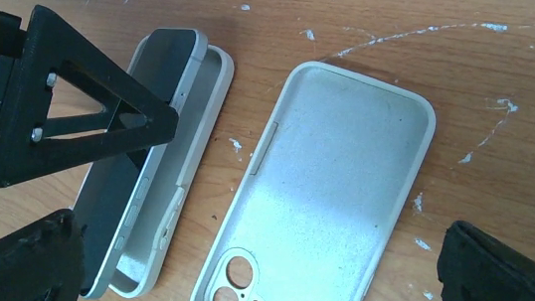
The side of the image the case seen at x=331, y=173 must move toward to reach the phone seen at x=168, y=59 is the left.
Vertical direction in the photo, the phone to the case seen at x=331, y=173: down.
